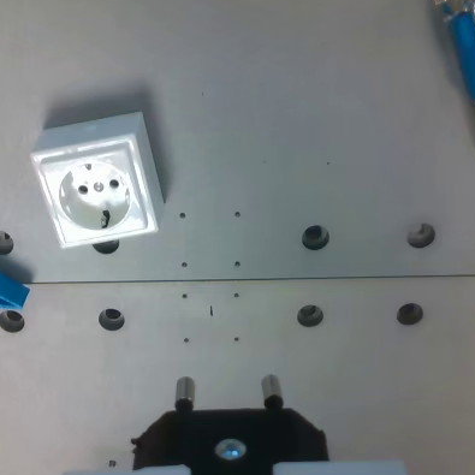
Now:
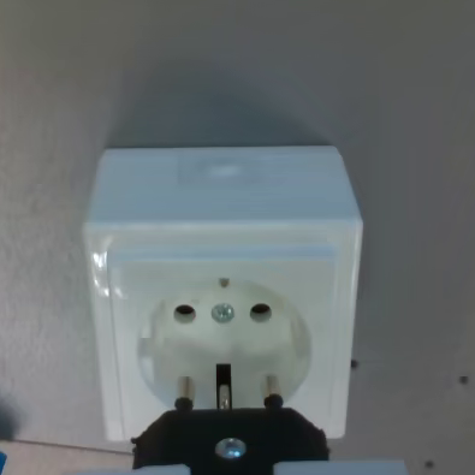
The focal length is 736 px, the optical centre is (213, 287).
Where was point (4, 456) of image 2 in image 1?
[28, 289]
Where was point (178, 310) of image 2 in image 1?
[80, 188]
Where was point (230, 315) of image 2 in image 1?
[102, 187]
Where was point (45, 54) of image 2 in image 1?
[10, 94]
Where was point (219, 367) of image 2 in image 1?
[104, 212]
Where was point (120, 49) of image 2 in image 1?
[40, 86]
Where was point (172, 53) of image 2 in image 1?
[61, 84]
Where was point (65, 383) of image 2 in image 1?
[50, 247]
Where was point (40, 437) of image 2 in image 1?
[44, 279]
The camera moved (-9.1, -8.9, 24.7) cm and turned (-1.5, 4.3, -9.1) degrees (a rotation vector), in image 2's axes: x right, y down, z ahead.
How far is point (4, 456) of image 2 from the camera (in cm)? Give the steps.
In image 1: (28, 289)
Lens distortion: small
Without the rotation = (28, 289) rotated by (1.5, -4.3, 9.1) degrees = (-28, 235)
Disparity in y = 235 − 456 = -221 px
Pixels from centre = 235 − 287 = -52 px
Depth = (focal length × move down − pixels from centre × move ahead) ÷ disparity = (736 × (-8.9) − (-52) × 24.7) ÷ (-221) = (-6550.4 − (-1284.4)) ÷ (-221) = -5266 ÷ (-221) = 23.8 cm
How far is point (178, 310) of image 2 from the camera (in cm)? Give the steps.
In image 1: (80, 188)
Lens distortion: small
Without the rotation = (80, 188) rotated by (1.5, -4.3, 9.1) degrees = (41, 142)
Disparity in y = 142 − 310 = -168 px
Pixels from centre = 142 − 287 = -145 px
Depth = (focal length × move down − pixels from centre × move ahead) ÷ disparity = (736 × (-8.9) − (-145) × 24.7) ÷ (-168) = (-6550.4 − (-3581.5)) ÷ (-168) = -2968.9 ÷ (-168) = 17.7 cm
